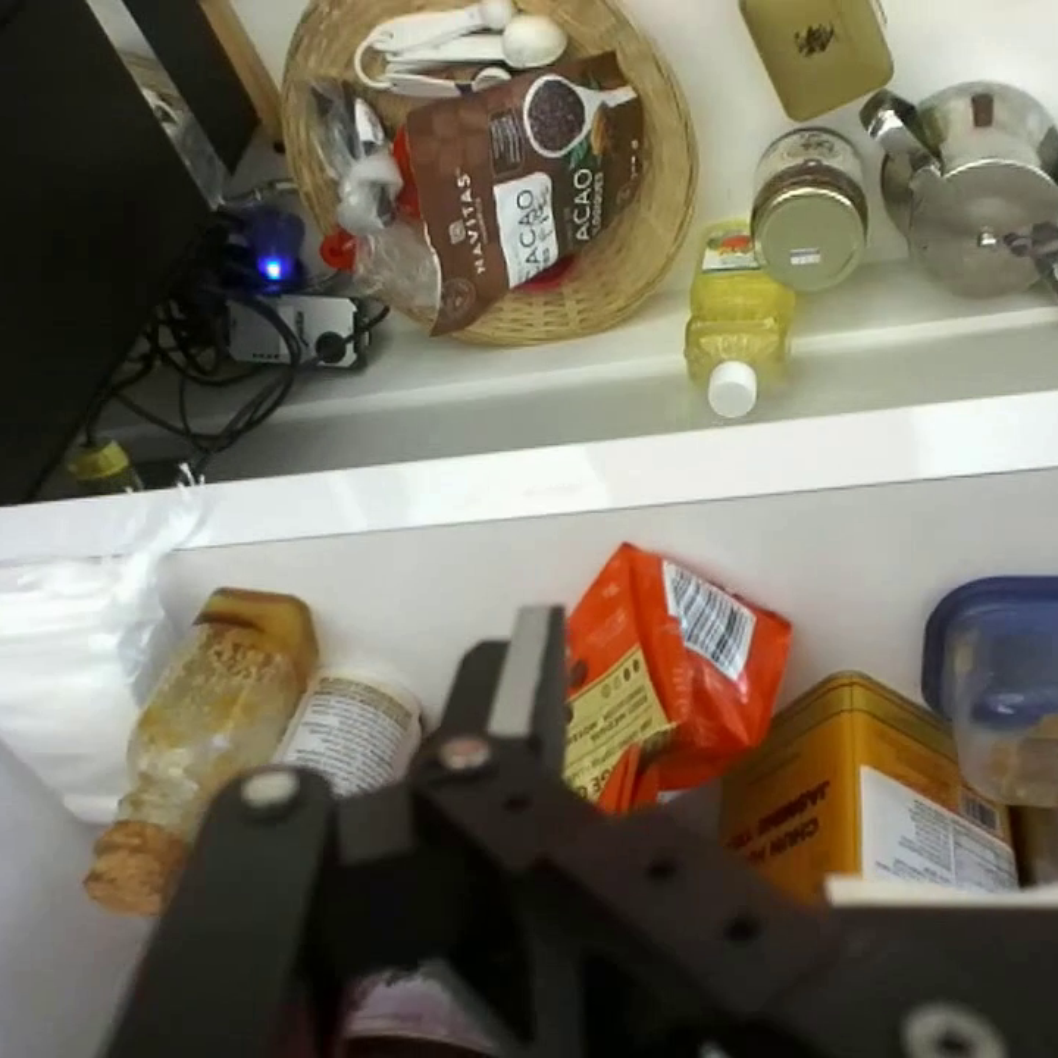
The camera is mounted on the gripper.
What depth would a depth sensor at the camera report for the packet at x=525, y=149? I'd estimate 680 mm.
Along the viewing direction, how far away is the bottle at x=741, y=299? 716 mm or so.
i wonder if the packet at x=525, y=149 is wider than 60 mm yes
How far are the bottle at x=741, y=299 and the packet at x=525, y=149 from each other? It's about 168 mm.
